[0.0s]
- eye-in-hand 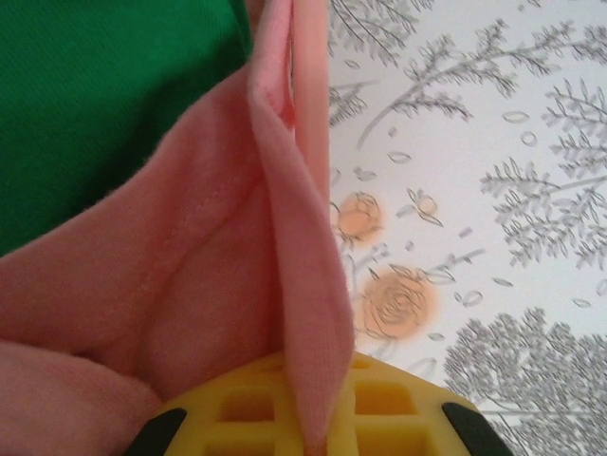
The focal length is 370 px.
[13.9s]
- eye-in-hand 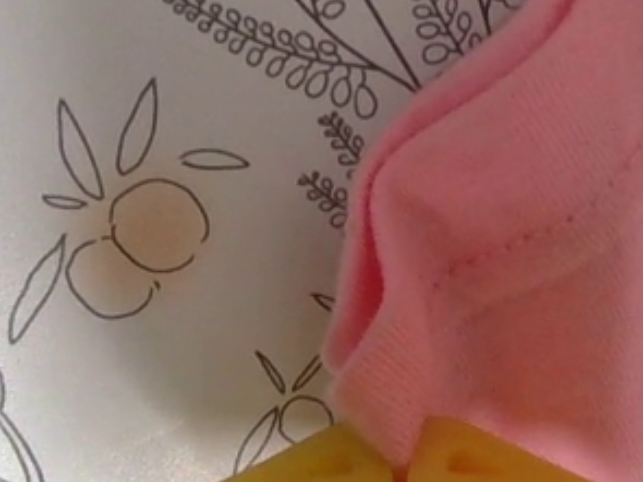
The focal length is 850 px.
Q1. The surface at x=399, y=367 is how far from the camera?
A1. approx. 9 cm

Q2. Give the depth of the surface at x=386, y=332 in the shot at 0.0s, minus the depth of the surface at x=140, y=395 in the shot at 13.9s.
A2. 5 cm

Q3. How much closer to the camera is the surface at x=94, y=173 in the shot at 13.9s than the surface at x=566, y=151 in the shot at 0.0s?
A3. 7 cm

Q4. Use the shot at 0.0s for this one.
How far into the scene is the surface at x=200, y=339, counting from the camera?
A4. approx. 9 cm

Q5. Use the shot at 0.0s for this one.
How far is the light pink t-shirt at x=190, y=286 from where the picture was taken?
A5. approx. 9 cm

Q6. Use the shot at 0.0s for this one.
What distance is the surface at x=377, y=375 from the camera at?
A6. approx. 7 cm

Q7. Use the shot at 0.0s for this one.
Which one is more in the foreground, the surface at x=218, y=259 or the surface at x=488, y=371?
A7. the surface at x=218, y=259

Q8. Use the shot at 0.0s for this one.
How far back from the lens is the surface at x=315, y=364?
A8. approx. 6 cm

